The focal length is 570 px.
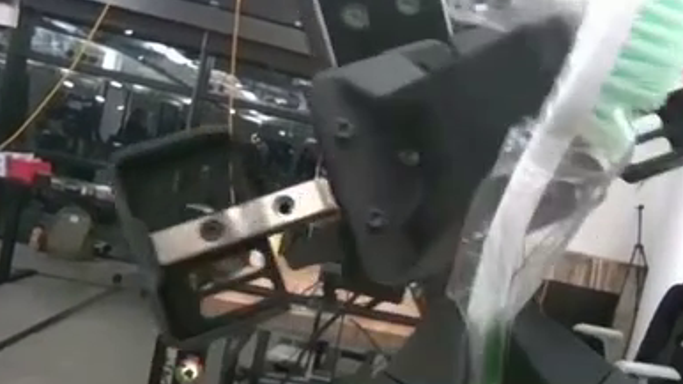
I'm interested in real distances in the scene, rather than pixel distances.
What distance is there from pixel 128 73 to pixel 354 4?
475.5cm

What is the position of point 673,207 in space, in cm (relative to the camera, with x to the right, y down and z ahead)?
(285.0, 12.9, 455.9)

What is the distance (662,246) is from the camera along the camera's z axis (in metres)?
4.616

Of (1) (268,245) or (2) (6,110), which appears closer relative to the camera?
(1) (268,245)

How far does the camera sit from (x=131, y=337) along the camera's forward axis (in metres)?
3.568

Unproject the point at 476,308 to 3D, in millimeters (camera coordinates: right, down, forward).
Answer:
(23, 20, 93)

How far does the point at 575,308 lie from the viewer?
16.138 feet

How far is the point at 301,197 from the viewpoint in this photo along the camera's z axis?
0.164m

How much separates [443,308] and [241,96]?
4.649 metres

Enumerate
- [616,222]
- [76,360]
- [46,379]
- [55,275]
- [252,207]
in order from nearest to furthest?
[252,207] → [46,379] → [76,360] → [55,275] → [616,222]

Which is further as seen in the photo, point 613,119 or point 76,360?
point 76,360

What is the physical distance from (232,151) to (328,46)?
0.162 ft

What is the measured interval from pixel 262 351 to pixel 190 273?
117.65 inches

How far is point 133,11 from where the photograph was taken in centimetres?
459.8

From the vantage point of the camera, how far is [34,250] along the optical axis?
4821 mm

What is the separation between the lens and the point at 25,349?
3152mm

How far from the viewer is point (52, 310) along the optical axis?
3.765 m

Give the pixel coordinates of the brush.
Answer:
(604,108)
